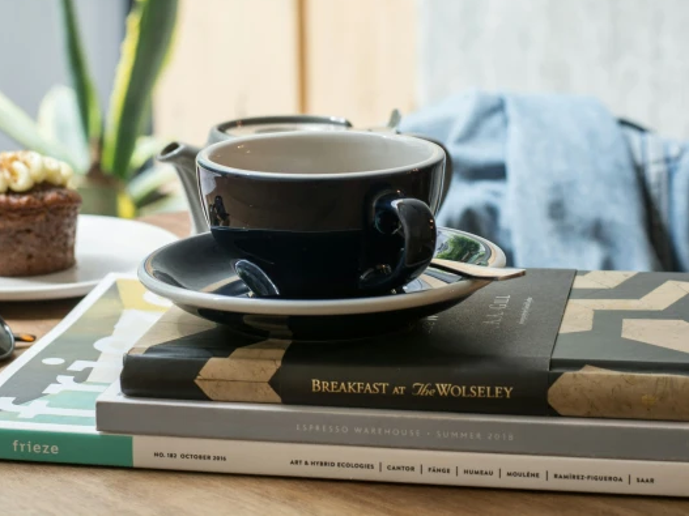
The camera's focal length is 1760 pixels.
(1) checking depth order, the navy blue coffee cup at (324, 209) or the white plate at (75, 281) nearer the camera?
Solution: the navy blue coffee cup
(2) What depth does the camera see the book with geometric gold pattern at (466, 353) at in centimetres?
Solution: 66.4 cm
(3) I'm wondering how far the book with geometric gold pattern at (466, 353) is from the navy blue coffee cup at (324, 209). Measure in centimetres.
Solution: 7.6 cm
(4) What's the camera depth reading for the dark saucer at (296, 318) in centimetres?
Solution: 66.6 cm
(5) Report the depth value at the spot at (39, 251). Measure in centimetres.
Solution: 96.5 cm
